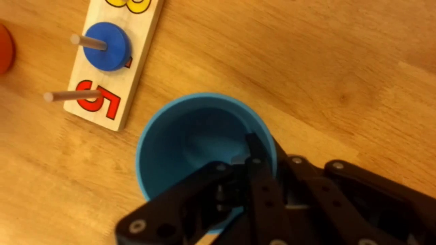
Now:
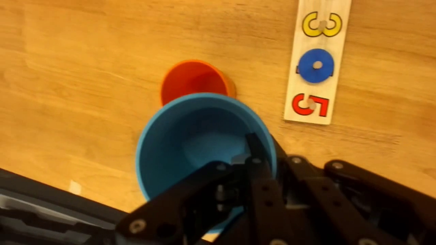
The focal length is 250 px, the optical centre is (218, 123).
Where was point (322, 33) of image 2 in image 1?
[125, 5]
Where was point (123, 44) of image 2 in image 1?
out of view
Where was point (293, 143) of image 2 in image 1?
[78, 145]
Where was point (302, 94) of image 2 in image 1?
[89, 82]
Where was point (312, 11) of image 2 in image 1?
out of view
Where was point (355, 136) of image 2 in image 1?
hidden
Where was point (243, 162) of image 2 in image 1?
on the gripper
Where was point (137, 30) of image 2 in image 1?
out of view
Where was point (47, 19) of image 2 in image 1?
out of view
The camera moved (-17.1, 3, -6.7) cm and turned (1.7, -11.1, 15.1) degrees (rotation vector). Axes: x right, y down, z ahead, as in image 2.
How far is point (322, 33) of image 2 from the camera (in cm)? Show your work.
In image 1: (125, 5)
Lens distortion: small
Without the rotation = (125, 5) rotated by (-1.7, 11.1, -15.1) degrees = (153, 41)
Disparity in x = 153 - 322 = -169 px
Pixels from centre = 153 - 218 = -65 px
Depth = (focal length · move right - pixels from centre · move ahead) / disparity = (250 · (-17.1) - (-65) · (-6.7)) / (-169) = (-4275 - 435.5) / (-169) = -4710.5 / (-169) = 27.9 cm
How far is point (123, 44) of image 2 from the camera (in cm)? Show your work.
In image 1: out of view, so can't triangulate
Depth by eye ≈ 36.6 cm
